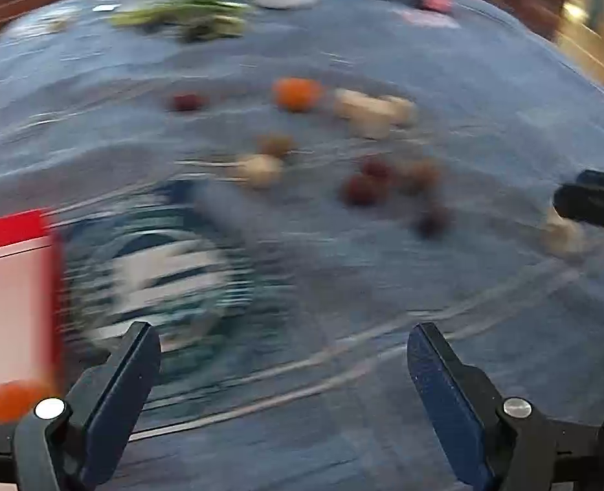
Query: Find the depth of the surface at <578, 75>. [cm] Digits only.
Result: 39.6
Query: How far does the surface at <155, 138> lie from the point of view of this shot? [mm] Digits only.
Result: 285
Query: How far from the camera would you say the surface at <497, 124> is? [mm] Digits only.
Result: 318
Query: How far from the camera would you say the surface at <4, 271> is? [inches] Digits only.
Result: 7.8
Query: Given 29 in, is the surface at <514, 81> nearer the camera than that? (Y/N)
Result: Y.
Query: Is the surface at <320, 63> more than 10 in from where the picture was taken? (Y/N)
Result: Y.
